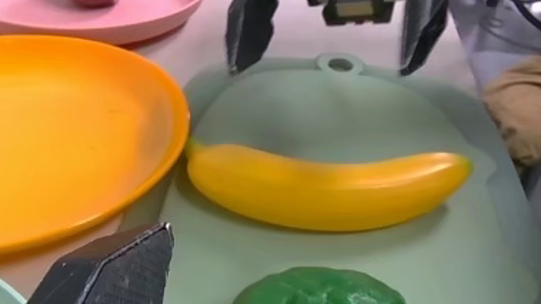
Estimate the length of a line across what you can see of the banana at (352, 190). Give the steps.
Actual size ≈ 13.1 cm
Endpoints: (193, 183), (449, 195)
Size in the image = √((449 − 193)² + (195 − 183)²) = 256 px
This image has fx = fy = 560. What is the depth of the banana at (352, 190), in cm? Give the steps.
Depth = focal length × actual size ÷ size in the image = 560 × 13.1 ÷ 256 = 28.7 cm
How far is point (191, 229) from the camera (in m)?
0.26
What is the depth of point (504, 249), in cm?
27.8
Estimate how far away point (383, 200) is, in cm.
27.6
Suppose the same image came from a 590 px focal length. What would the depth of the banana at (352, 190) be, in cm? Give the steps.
Depth = focal length × actual size ÷ size in the image = 590 × 13.1 ÷ 256 = 30.2 cm
